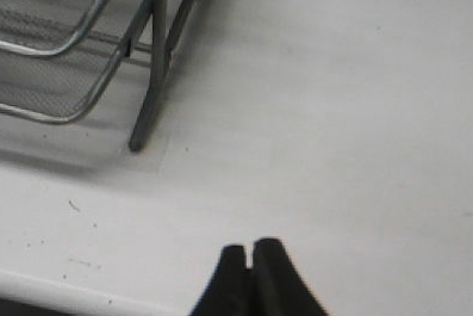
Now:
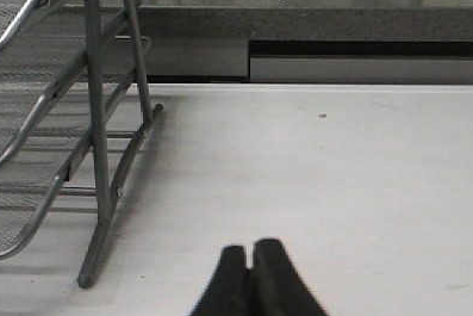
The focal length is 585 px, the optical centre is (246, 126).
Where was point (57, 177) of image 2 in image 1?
[118, 51]
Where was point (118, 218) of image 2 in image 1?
[169, 79]
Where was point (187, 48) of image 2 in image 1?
out of view
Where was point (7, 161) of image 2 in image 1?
[74, 45]
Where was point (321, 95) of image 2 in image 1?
out of view
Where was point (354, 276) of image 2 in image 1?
[380, 184]
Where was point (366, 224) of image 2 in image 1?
[403, 129]
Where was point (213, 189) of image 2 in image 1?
[263, 59]
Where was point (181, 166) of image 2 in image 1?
[234, 25]
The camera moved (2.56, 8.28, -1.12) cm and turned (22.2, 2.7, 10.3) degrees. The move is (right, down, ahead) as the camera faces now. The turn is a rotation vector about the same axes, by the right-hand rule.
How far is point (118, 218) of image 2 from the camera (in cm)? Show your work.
In image 1: (169, 79)
Lens distortion: small
Corrected for the turn = (169, 79) rotated by (-22.2, -2.7, -10.3) degrees = (150, 329)
Shift in y = 329 - 218 = 111 px
Pixels from centre = 329 - 126 = 203 px
Depth = (focal length * move down - pixels from centre * move ahead) / shift = (585 * 8.28 - 203 * (-1.12)) / 111 = (4843.8 - (-227.36)) / 111 = 5071.16 / 111 = 45.7 cm
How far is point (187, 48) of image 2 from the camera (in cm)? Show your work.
In image 1: out of view, so can't triangulate
Depth by eye ≈ 68.7 cm
